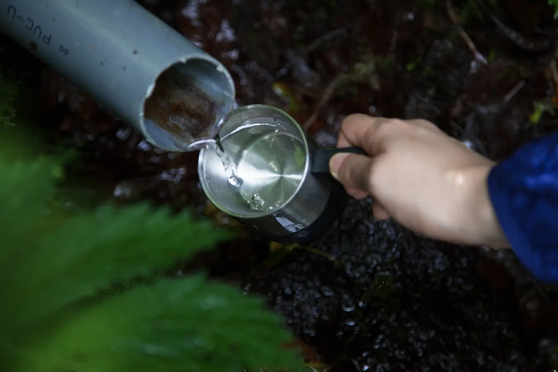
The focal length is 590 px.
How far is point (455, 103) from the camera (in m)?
0.531
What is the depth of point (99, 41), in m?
0.345
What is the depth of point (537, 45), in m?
0.508
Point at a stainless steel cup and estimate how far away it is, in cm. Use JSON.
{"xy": [271, 175], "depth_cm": 44.8}
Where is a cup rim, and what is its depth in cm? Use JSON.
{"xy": [263, 212], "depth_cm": 39.6}
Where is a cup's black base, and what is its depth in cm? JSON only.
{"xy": [318, 222], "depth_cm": 44.4}
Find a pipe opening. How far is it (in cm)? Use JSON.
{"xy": [188, 103], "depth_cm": 37.0}
